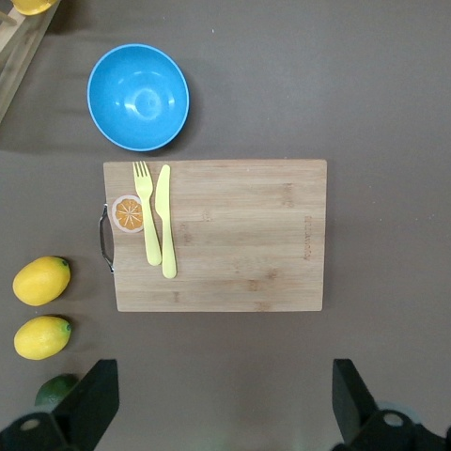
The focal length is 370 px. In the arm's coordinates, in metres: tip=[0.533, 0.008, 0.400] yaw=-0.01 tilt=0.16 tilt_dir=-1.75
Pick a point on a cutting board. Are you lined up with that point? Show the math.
Cutting board: at (249, 216)
Where the gripper would land: (249, 206)
Offset right in the image ≈ 0.000 m
Offset up in the image ≈ -0.015 m
Image right, in the arm's axes = (cos(yaw), sin(yaw)) = (cos(-0.01), sin(-0.01)) = (1.000, -0.010)
Image up, in the arm's axes = (-sin(yaw), cos(yaw)) = (0.010, 1.000)
Move = offset right · image right + offset up · image up = 0.000 · (1.000, -0.010) + (-0.015) · (0.010, 1.000) = (0.000, -0.015) m
Target = tip + move = (0.533, 0.008) + (0.000, -0.015) = (0.533, -0.007) m
Length of the move = √(0.000² + (-0.015)²) = 0.015 m
Lined up (within 0.02 m)? 0.015 < 0.02, so yes
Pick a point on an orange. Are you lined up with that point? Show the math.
Orange: at (128, 221)
Where the gripper would land: (249, 206)
Offset right in the image ≈ -0.183 m
Offset up in the image ≈ -0.019 m
Image right, in the arm's axes = (cos(yaw), sin(yaw)) = (cos(-0.01), sin(-0.01)) = (1.000, -0.010)
Image up, in the arm's axes = (-sin(yaw), cos(yaw)) = (0.010, 1.000)
Move = offset right · image right + offset up · image up = -0.183 · (1.000, -0.010) + (-0.019) · (0.010, 1.000) = (-0.183, -0.017) m
Target = tip + move = (0.533, 0.008) + (-0.183, -0.017) = (0.350, -0.009) m
Length of the move = √((-0.183)² + (-0.017)²) = 0.184 m
Lined up (within 0.02 m)? 0.184 ≥ 0.02, so no
